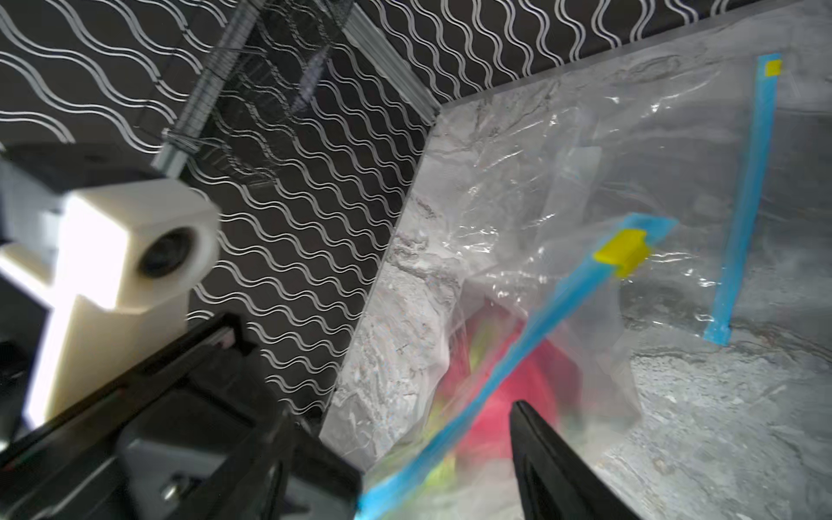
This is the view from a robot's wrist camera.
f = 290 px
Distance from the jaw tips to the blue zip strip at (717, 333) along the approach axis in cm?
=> 14.5 cm
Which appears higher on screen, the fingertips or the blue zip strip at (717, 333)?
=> the blue zip strip at (717, 333)
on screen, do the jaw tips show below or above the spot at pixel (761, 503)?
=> above
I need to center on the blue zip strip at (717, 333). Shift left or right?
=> right
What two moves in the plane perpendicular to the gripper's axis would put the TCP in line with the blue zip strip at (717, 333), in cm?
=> right by 28.1 cm and down by 8.7 cm
